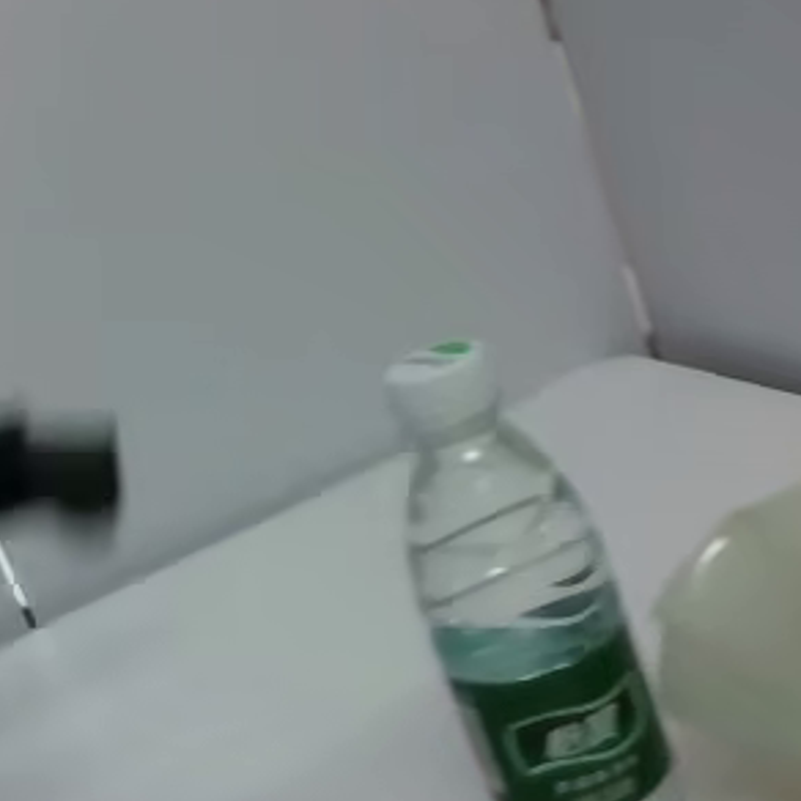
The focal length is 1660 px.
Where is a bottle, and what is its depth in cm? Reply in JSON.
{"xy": [533, 648], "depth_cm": 49.7}
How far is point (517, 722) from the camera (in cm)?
50.7
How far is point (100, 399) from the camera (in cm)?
92.0
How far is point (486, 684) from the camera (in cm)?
50.7
